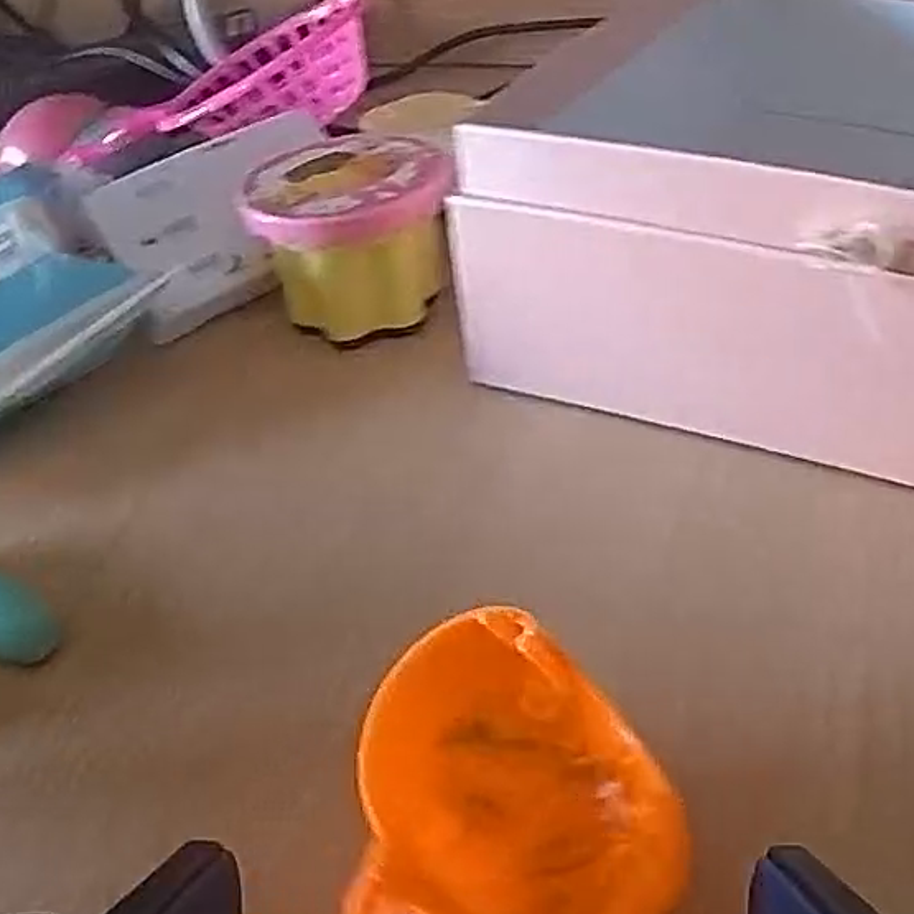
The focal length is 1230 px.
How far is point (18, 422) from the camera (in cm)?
30.7
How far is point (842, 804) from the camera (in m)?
0.198
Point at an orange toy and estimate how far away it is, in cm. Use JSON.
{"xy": [532, 834], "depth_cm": 17.6}
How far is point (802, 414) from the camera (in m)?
0.256
